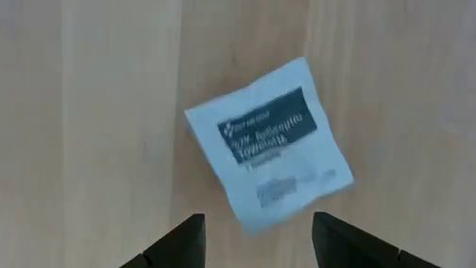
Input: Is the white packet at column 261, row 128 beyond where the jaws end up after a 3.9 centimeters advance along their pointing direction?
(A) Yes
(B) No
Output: B
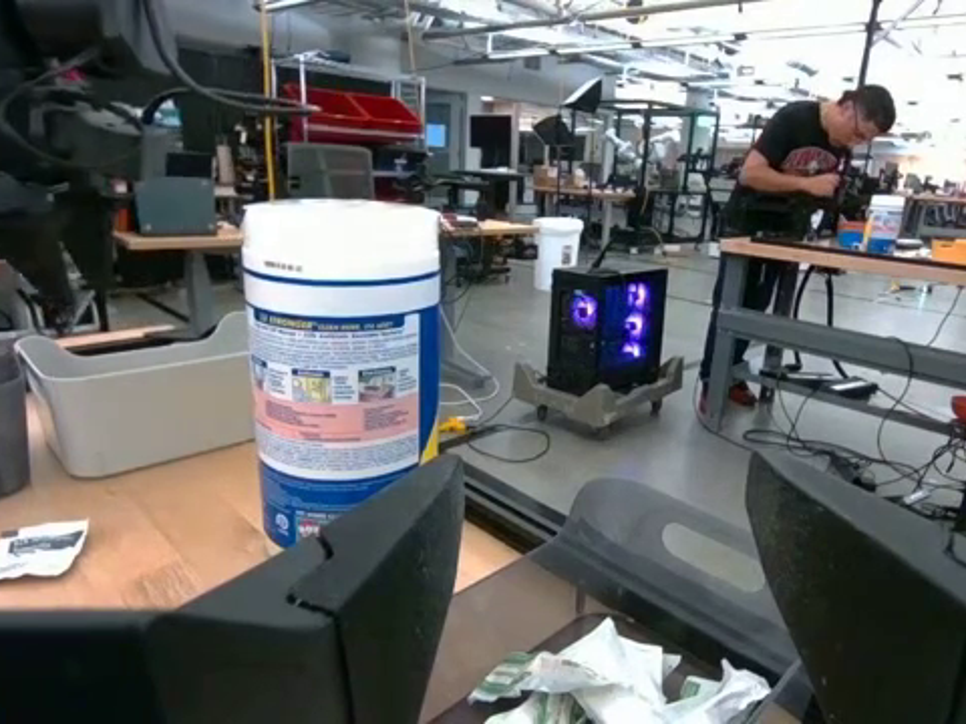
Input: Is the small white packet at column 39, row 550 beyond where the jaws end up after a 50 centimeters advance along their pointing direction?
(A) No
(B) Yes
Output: A
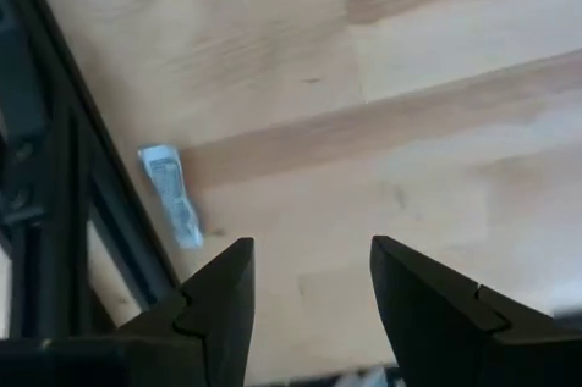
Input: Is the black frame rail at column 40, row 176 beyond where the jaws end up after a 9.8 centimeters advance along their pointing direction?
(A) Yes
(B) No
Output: B
